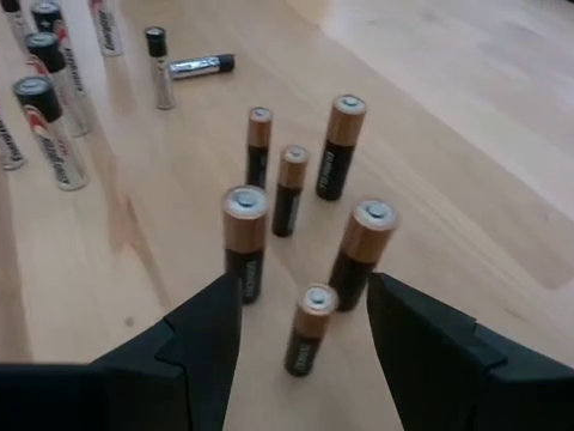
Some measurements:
nearer the camera? point column 72, row 147 or the smallest copper-topped battery located at column 307, row 329
=> the smallest copper-topped battery located at column 307, row 329
Give me the range from the camera to the black-and-copper group located at column 293, row 190.
=> ~148 millimeters
Estimate the distance between the camera and point column 65, row 36.
=> ~198 millimeters
i need the depth for point column 390, row 322
=> ~91 millimeters
Find the distance between point column 449, row 60 and the camera.
=> ~300 millimeters
